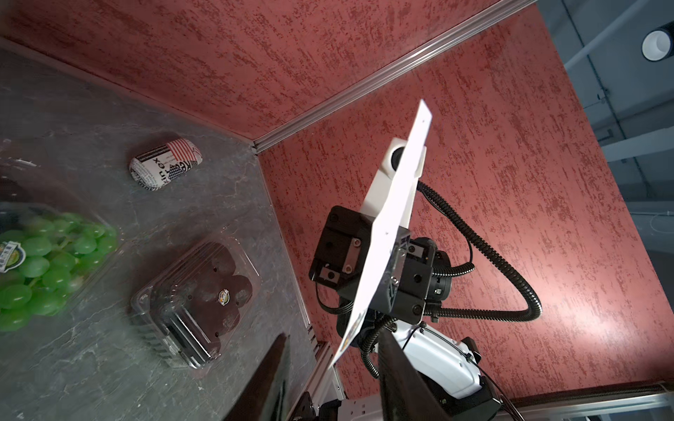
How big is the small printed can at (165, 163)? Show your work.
Physical span: about 14.4 cm
Edges: (133, 178), (198, 149)
Span in the image = sqrt((198 - 133)^2 + (178 - 149)^2) = 71 px
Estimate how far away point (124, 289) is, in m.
0.348
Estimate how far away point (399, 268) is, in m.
0.187
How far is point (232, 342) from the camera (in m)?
0.488
